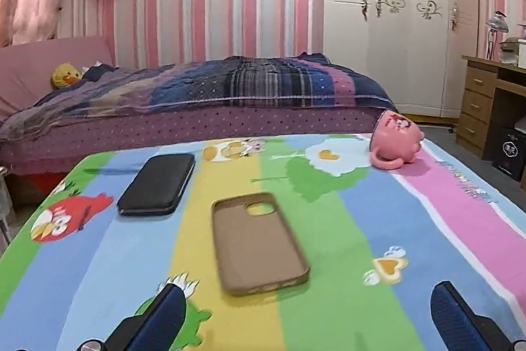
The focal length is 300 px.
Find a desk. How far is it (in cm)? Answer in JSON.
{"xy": [496, 97], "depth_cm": 171.6}
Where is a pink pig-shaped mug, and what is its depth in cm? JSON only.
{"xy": [396, 134], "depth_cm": 44.2}
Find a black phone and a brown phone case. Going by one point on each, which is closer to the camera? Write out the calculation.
Black phone: at (158, 190), depth ≈ 35.2 cm
Brown phone case: at (258, 243), depth ≈ 28.8 cm
Compare the depths: 28.8 < 35.2
Closer: brown phone case
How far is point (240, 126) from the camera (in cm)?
114.4
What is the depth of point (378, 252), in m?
0.282
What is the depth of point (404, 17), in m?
2.201
